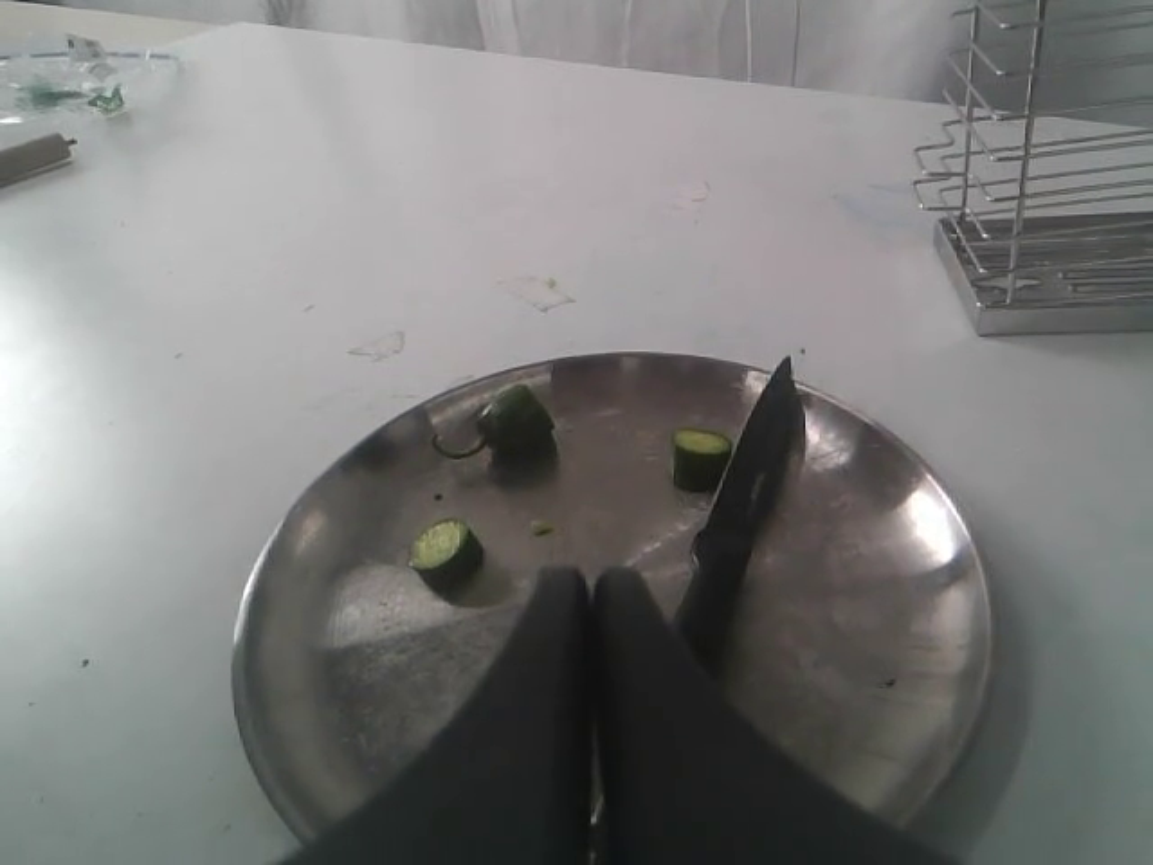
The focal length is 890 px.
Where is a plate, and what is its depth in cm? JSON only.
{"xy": [892, 604], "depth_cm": 32.0}
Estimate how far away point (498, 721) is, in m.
0.078
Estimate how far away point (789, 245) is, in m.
0.589
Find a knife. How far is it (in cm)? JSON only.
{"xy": [743, 491], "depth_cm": 36.3}
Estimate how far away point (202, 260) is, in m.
0.630
